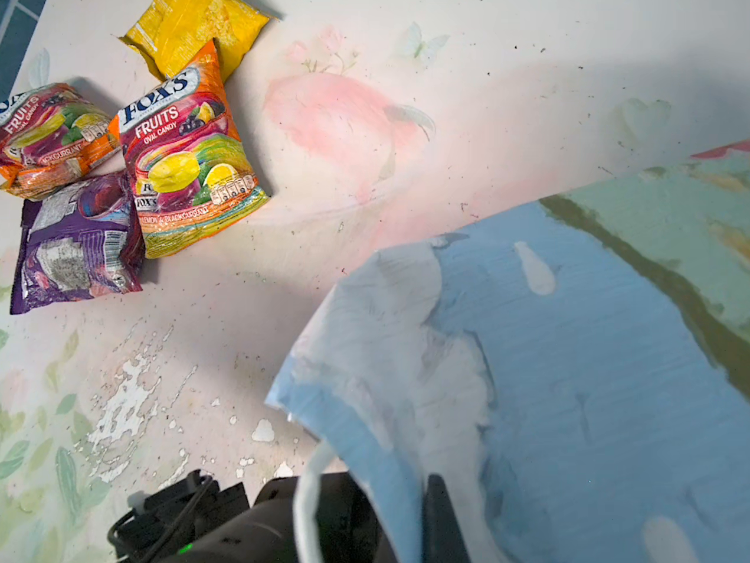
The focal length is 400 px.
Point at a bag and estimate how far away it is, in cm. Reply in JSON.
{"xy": [196, 189], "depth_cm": 35.1}
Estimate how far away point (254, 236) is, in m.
0.37
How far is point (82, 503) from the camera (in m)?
0.37
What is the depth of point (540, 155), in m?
0.32
